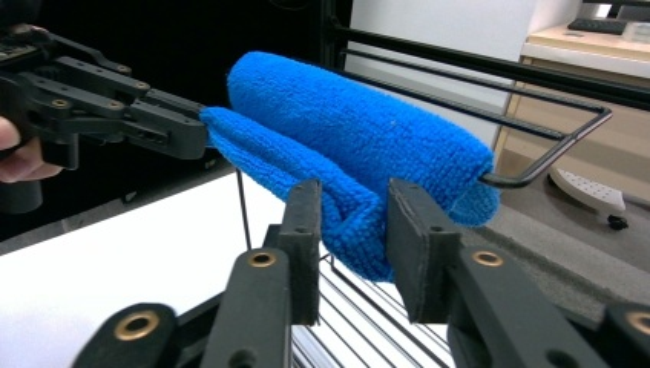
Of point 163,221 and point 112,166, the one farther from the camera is point 112,166.
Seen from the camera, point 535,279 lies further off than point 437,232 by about 1.112 metres.
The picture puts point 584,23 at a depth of 1.152 metres.
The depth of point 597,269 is 1.217 metres.
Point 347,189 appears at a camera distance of 0.110 metres.
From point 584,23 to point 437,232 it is 1.509 metres.
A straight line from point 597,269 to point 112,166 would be 1.912 metres long.
